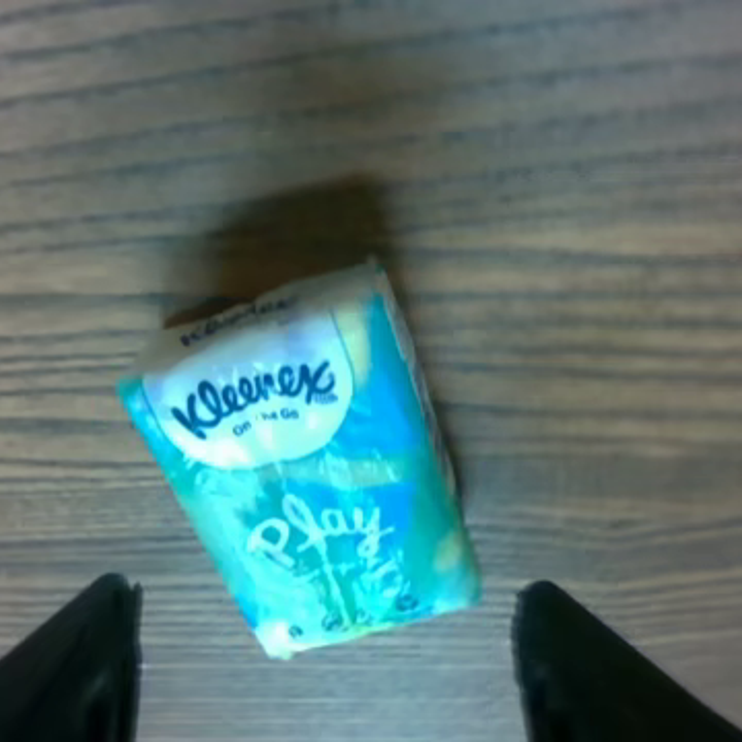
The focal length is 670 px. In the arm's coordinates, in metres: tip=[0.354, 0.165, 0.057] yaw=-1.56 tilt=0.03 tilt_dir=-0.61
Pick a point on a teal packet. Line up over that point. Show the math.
Teal packet: at (275, 398)
Where the gripper would land: (346, 486)
Error right in the picture ≈ -0.013 m
Error up in the picture ≈ 0.017 m
Picture right, in the arm's axes = (cos(yaw), sin(yaw)) = (cos(-1.56), sin(-1.56)) = (0.011, -1.000)
Picture up, in the arm's axes = (-sin(yaw), cos(yaw)) = (1.000, 0.011)
Move = error right * picture right + error up * picture up = -0.013 * (0.011, -1.000) + 0.017 * (1.000, 0.011) = (0.017, 0.013) m
New position = tip + move = (0.354, 0.165) + (0.017, 0.013) = (0.371, 0.178) m
Length of the move = sqrt(0.017^2 + 0.013^2) = 0.021 m
Lined up to begin with (within 0.02 m)? 0.021 >= 0.02, so no
